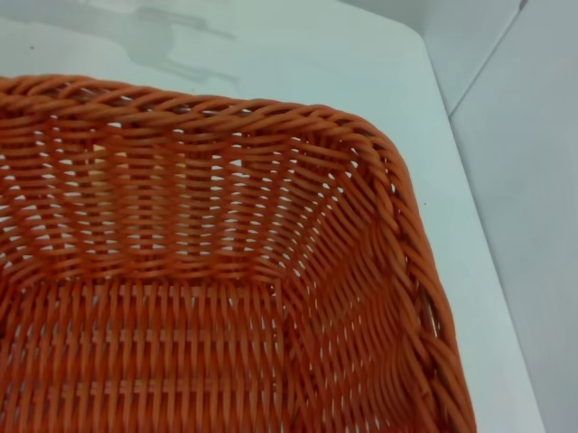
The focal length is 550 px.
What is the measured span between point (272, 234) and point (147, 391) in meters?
0.096

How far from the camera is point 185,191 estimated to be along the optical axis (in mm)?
247

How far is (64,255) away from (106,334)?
44 millimetres

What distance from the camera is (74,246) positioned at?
270mm

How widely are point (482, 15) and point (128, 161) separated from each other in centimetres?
40.1

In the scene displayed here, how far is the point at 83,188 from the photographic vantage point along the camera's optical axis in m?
0.239

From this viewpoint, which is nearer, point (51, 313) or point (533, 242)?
point (51, 313)

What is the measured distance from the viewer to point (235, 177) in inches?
9.65

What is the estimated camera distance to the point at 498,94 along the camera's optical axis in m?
0.462

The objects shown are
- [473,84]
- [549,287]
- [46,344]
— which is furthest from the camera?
[473,84]

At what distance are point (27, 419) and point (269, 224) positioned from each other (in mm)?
137

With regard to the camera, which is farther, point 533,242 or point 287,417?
point 533,242

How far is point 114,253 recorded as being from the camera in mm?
276

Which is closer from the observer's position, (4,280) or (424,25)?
(4,280)

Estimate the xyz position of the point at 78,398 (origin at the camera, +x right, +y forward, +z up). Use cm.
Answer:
(-9.8, 24.9, -8.2)

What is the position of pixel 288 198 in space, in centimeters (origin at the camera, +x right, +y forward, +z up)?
(-0.3, 26.1, 0.9)

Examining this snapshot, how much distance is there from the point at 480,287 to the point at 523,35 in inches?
8.07

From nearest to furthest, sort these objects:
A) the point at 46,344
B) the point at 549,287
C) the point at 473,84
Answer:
the point at 46,344 < the point at 549,287 < the point at 473,84

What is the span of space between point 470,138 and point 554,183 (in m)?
0.126

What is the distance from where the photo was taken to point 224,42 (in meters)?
0.490

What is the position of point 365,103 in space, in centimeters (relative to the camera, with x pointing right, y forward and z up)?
(6.4, 50.2, 10.5)

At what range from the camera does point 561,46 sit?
39.1cm

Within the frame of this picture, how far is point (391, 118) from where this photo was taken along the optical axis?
1.644 feet
